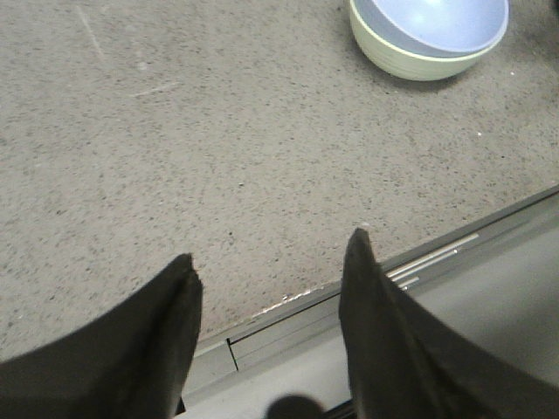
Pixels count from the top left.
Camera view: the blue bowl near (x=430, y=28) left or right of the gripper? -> right
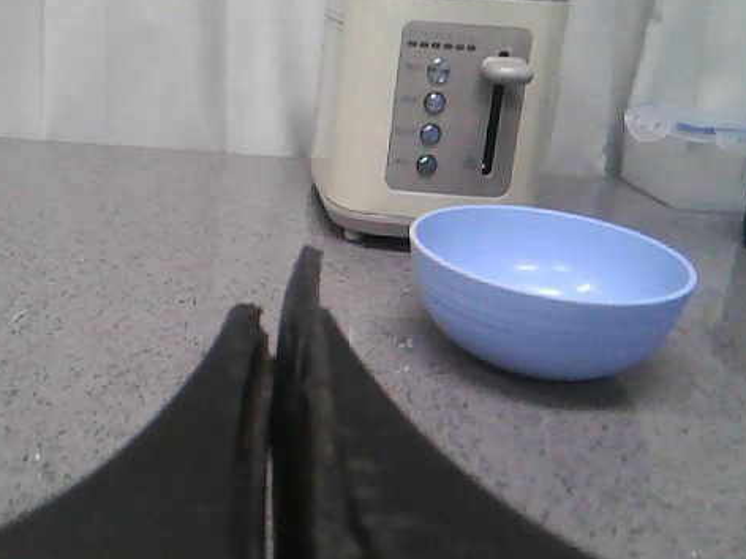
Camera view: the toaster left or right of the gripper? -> right
